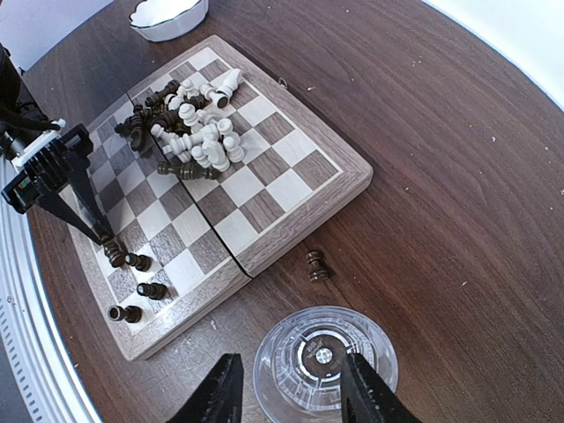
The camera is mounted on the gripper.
[INFO] measured distance pixel (x=471, y=94) to pixel (x=339, y=330) (centimeters): 33
[INFO] pixel (x=403, y=231) → pixel (x=189, y=377) length (centimeters): 24
[INFO] camera range to pixel (x=196, y=110) (centimeters): 30
[INFO] pixel (x=471, y=94) z-depth (centimeters): 31
